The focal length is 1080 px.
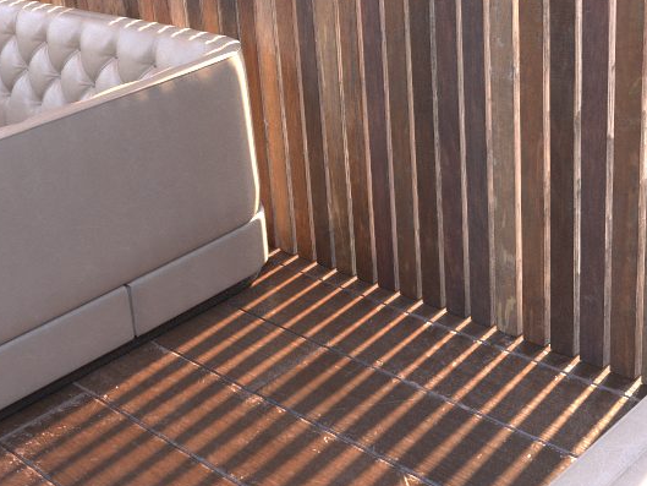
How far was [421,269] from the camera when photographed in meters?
3.66

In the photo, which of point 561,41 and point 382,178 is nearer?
point 561,41

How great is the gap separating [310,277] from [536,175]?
1041 mm

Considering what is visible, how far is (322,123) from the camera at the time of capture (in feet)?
12.2

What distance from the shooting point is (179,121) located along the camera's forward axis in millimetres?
3417

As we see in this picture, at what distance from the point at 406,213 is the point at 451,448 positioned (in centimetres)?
88

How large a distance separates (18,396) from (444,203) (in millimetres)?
1437

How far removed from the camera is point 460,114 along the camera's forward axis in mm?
3313

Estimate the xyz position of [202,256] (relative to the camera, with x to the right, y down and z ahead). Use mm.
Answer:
(-407, 46, 3643)

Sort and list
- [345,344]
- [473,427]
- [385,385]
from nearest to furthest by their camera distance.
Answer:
[473,427], [385,385], [345,344]

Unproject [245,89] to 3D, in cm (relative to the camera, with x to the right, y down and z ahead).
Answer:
(-26, -52, 365)

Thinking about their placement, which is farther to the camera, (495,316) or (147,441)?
(495,316)

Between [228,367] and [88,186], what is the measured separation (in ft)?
2.36

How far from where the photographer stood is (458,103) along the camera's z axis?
3.29 metres

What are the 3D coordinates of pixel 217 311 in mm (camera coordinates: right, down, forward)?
(-367, 234, 3750)

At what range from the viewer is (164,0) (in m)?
4.06

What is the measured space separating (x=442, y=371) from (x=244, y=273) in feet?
2.74

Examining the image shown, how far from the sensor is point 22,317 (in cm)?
315

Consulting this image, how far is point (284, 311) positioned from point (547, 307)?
2.87 ft

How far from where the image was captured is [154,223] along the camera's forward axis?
344 centimetres

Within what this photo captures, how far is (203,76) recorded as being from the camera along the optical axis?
3455mm

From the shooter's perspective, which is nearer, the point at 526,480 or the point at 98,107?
the point at 526,480

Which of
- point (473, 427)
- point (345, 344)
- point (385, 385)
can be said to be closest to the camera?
point (473, 427)
